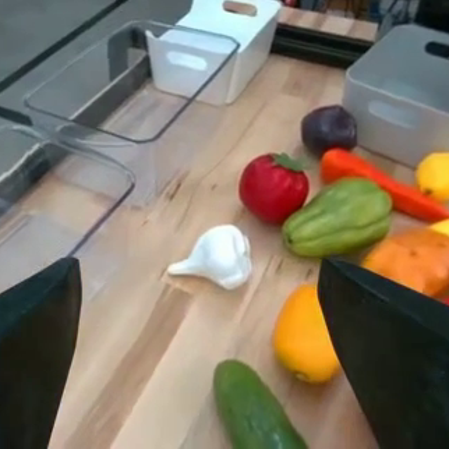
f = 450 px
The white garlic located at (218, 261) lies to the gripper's right.
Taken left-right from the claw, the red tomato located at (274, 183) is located ten centimetres to the right.
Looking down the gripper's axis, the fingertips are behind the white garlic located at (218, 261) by twenty-four centimetres.
